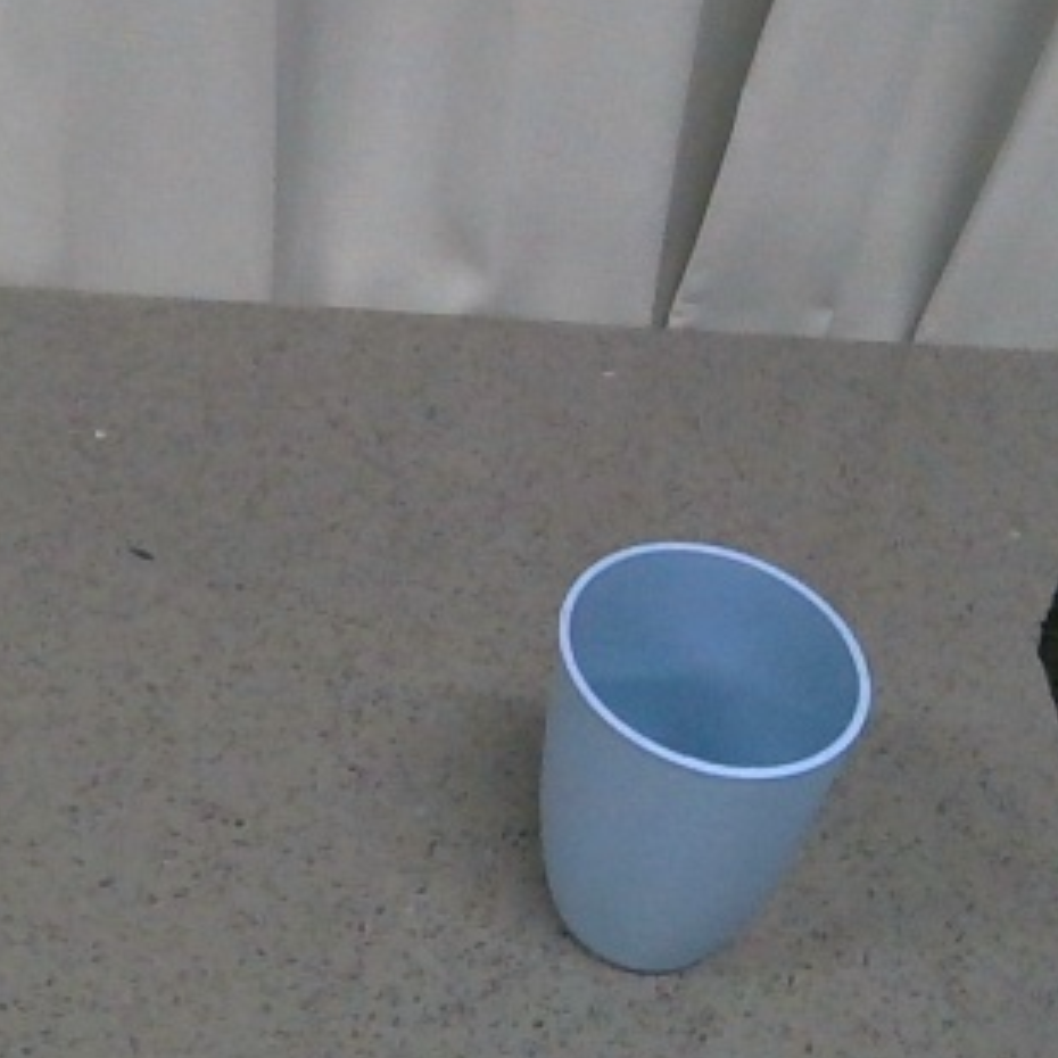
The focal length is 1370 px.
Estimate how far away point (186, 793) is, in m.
0.422
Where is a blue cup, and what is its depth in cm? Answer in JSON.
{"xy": [708, 708], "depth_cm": 39.7}
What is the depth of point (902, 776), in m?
0.449
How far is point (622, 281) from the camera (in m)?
0.658
